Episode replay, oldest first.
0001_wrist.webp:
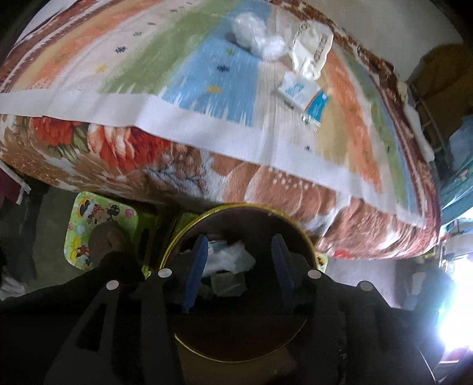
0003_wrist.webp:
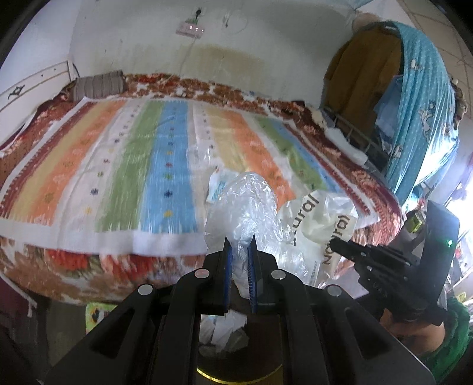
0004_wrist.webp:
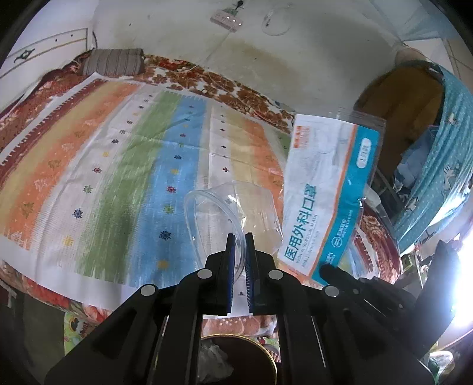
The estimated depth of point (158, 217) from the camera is thirty-four centimetres.
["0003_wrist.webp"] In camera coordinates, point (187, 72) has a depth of one hundred three centimetres.
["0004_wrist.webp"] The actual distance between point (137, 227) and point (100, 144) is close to twenty-seven centimetres.
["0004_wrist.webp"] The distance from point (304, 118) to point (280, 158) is sixty centimetres.
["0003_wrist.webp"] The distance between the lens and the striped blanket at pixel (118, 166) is forty-one centimetres.
